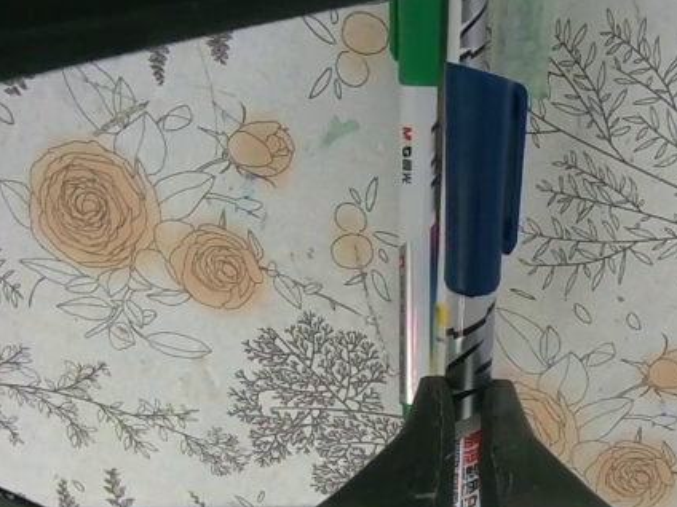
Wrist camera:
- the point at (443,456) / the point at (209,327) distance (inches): 5.6
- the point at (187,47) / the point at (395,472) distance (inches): 6.0
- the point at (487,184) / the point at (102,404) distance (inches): 6.8
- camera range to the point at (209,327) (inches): 8.9
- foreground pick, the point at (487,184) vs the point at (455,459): point at (455,459)
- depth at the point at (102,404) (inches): 9.6
